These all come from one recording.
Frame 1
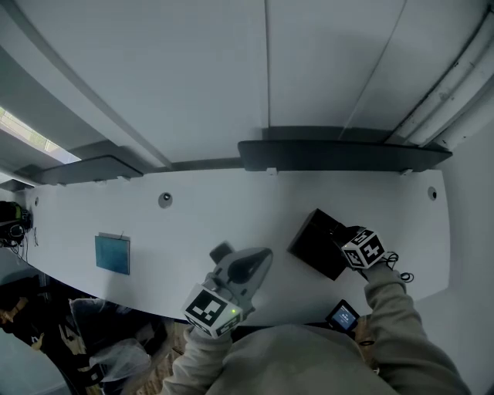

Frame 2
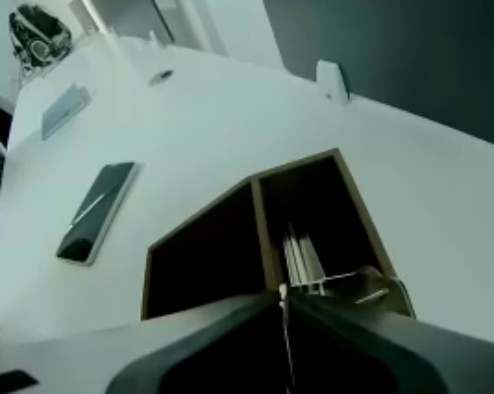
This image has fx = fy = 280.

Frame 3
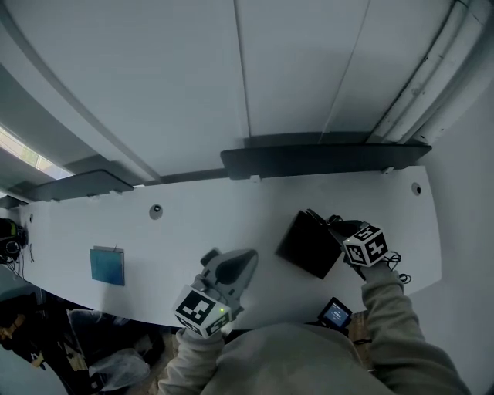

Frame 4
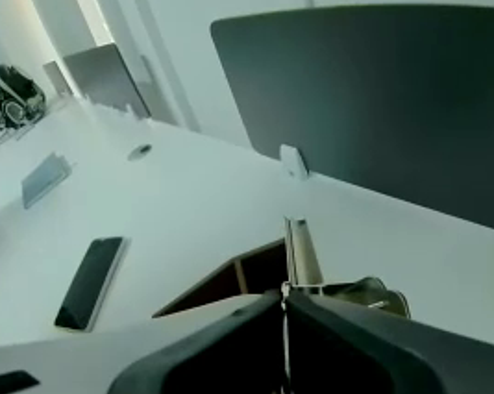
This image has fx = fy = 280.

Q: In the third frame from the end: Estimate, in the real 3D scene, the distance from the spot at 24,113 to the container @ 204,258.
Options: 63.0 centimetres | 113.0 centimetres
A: 113.0 centimetres
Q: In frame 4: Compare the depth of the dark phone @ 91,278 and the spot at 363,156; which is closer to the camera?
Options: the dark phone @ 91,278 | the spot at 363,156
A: the spot at 363,156
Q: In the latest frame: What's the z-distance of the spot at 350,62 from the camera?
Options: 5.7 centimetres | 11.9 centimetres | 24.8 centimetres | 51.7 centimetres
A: 24.8 centimetres
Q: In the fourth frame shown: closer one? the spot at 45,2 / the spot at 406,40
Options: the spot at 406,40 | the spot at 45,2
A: the spot at 406,40
